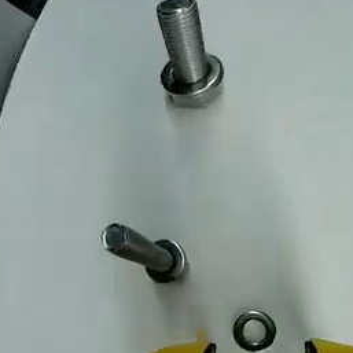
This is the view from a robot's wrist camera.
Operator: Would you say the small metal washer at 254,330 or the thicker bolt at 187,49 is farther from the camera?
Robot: The thicker bolt
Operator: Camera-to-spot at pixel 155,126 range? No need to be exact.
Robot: 17cm
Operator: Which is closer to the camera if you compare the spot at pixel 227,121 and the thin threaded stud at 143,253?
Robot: The thin threaded stud at 143,253
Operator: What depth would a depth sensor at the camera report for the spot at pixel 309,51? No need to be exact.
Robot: 18cm
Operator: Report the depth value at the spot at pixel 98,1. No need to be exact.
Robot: 28cm
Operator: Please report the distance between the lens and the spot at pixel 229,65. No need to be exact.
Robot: 18cm
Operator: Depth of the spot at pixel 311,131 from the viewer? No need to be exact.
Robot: 15cm
